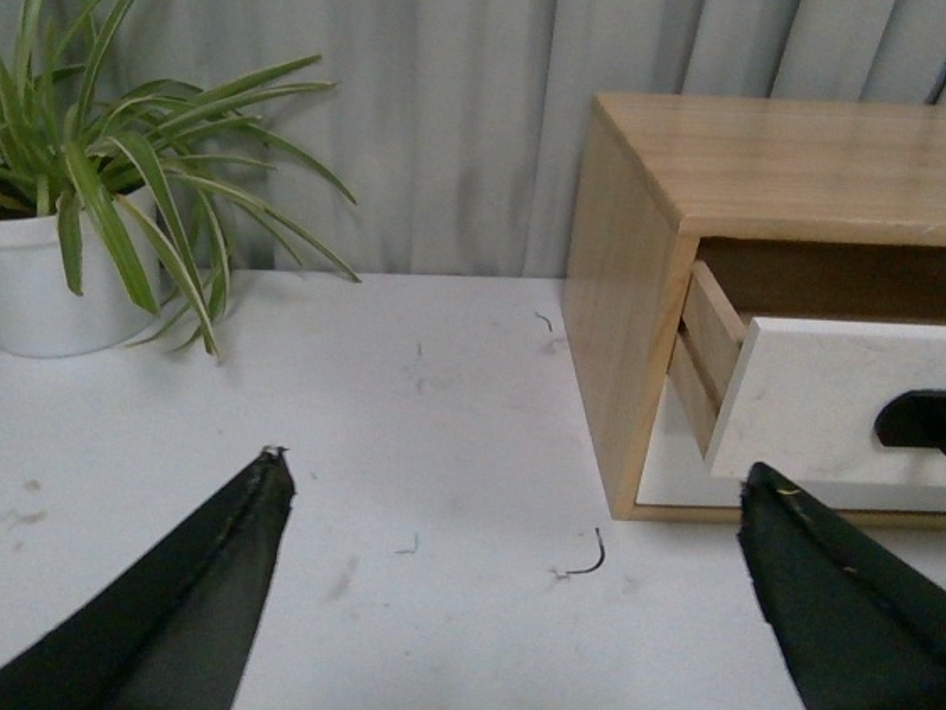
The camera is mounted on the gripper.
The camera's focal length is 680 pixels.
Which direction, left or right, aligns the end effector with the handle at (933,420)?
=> Relative to my fingers, the handle at (933,420) is on my right.
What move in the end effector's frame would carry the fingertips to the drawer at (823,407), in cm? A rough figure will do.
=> The hand-frame displacement from the fingertips to the drawer at (823,407) is 15 cm right, 10 cm down and 14 cm forward.
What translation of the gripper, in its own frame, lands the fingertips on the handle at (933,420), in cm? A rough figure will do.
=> Measured from the fingertips in the gripper's frame, the handle at (933,420) lies 19 cm right, 10 cm down and 14 cm forward.
